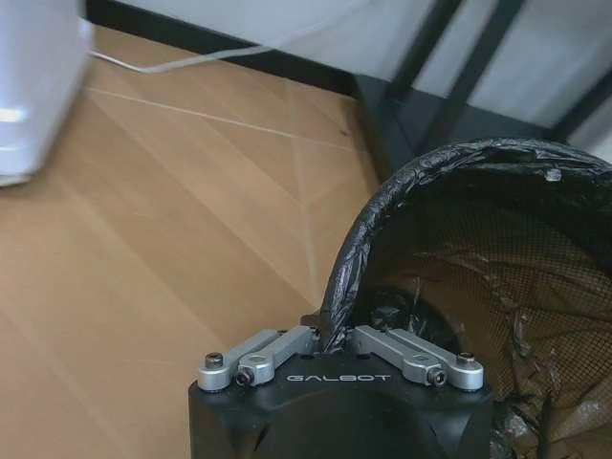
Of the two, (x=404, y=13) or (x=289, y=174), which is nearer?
(x=289, y=174)

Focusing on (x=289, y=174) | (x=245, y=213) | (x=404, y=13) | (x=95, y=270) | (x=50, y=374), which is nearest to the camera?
(x=50, y=374)

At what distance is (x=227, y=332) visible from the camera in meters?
0.481

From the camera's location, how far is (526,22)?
873 mm

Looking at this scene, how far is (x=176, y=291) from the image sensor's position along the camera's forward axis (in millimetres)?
490

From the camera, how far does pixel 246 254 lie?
56.5cm

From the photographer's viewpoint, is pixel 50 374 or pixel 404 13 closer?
pixel 50 374

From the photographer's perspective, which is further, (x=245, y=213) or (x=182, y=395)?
(x=245, y=213)

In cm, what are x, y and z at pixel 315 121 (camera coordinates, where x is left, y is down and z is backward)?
(-1.8, -25.3, -85.1)

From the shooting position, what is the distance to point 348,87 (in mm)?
955

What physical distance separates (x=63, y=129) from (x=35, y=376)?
38.8 cm

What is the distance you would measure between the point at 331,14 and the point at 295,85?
17.3 centimetres

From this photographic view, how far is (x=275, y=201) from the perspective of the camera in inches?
25.77

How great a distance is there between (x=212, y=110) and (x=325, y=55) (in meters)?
0.325

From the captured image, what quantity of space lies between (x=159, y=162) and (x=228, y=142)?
0.464 feet

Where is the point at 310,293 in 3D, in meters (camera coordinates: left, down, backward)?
(-0.004, 0.088, -0.562)

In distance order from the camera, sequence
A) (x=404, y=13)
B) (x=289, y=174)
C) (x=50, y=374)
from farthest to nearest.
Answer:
(x=404, y=13) > (x=289, y=174) > (x=50, y=374)

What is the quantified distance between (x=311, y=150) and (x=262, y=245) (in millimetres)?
282

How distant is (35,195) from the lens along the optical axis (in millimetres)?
500

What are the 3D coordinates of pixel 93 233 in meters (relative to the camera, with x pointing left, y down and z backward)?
(0.284, 0.000, -0.497)

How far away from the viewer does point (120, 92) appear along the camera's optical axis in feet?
2.248

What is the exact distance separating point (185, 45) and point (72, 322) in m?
0.658

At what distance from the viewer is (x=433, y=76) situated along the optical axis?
37.60 inches
